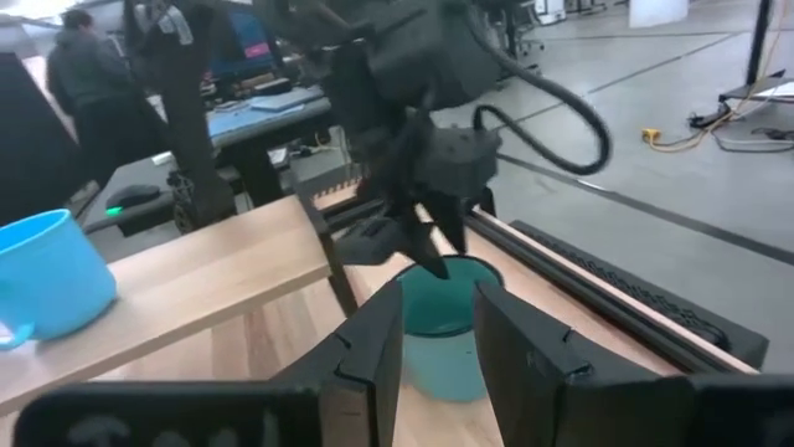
(1) Sorting the image centre and the blue mug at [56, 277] by x ascending, which comes first, the object or the centre?
Solution: the object
(2) Dragging the blue mug to the right in the image: toward the centre or away from the centre?
Solution: toward the centre
(3) For someone being photographed and looking back at this camera, is the handle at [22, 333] on their right or left?
Solution: right
(4) If the right half of the photo were blacked out, could you still see the handle?
Solution: yes
